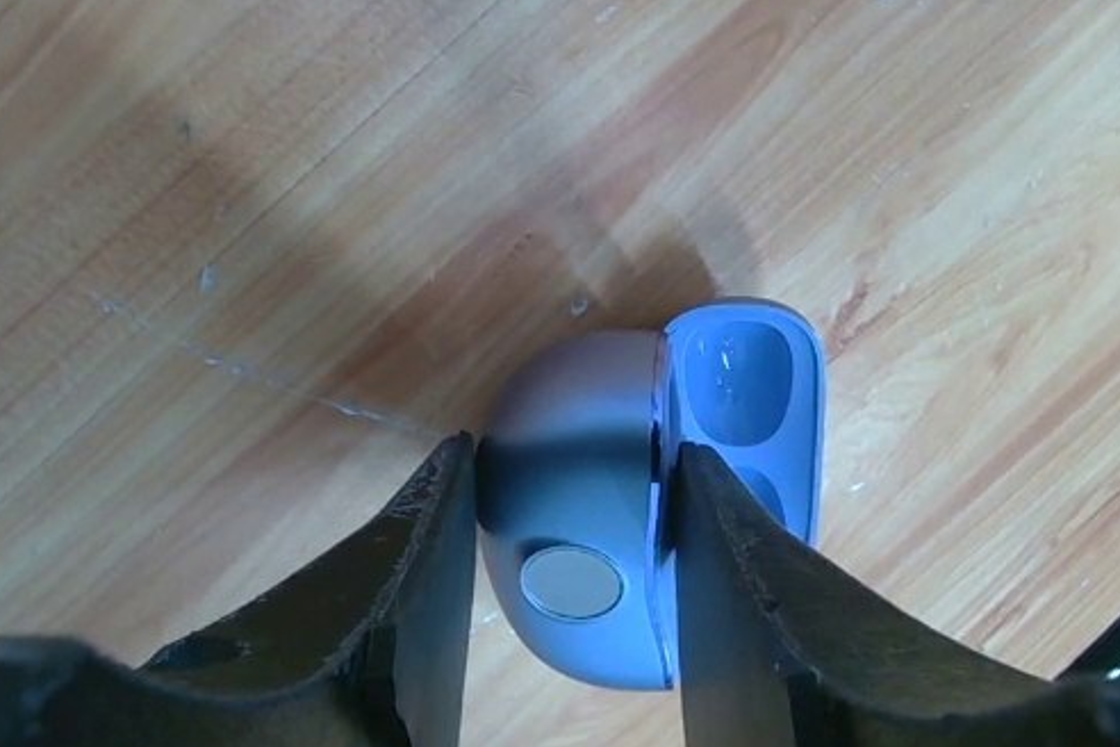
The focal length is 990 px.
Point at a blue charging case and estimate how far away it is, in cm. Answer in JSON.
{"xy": [631, 392], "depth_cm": 13.6}
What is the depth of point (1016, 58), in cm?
17.7
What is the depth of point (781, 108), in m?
0.157
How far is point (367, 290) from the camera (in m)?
0.138
